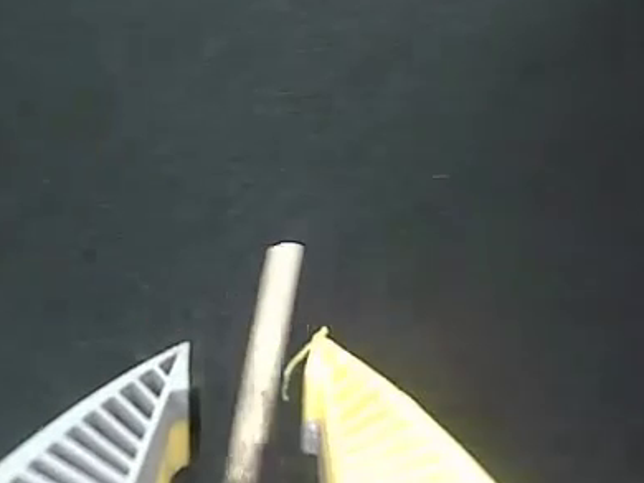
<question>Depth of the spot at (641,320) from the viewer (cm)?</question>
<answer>22.5</answer>
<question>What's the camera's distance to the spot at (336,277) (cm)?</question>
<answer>21.4</answer>
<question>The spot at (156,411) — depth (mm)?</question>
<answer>109</answer>
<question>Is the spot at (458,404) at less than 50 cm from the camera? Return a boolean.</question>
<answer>true</answer>
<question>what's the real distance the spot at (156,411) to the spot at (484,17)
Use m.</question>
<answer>0.191</answer>
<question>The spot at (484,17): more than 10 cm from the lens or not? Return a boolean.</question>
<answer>true</answer>
